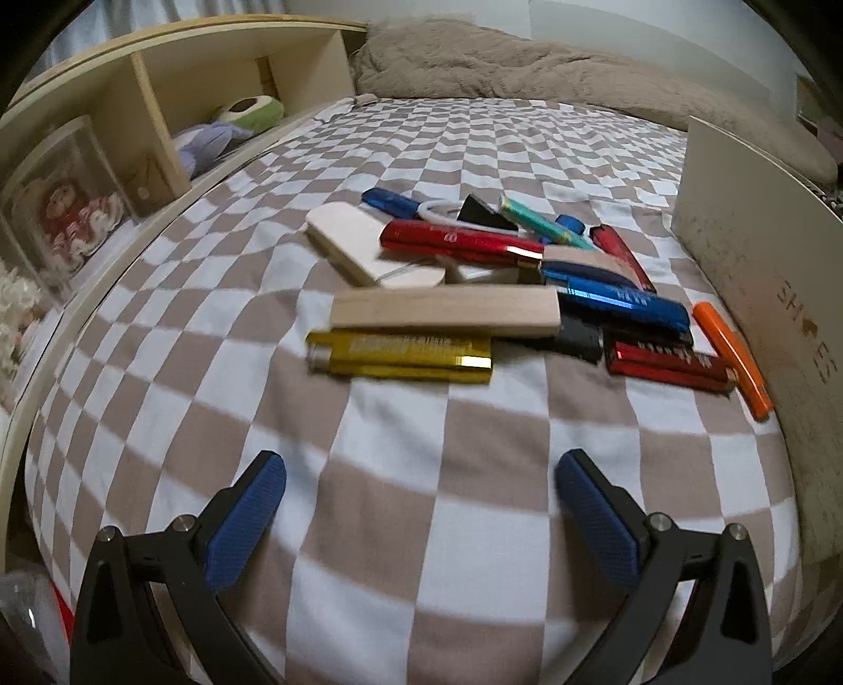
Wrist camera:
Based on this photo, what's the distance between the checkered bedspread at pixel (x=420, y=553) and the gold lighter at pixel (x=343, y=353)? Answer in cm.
It comes to 8.0 centimeters.
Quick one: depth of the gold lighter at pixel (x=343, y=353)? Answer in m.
Approximately 0.128 meters.
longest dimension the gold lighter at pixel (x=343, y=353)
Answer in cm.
around 7.4 centimeters
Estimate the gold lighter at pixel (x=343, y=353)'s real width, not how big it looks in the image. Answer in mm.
About 18 millimeters, judging by the image.
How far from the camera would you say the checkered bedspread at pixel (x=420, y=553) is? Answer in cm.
It's roughly 8.7 centimeters from the lens.
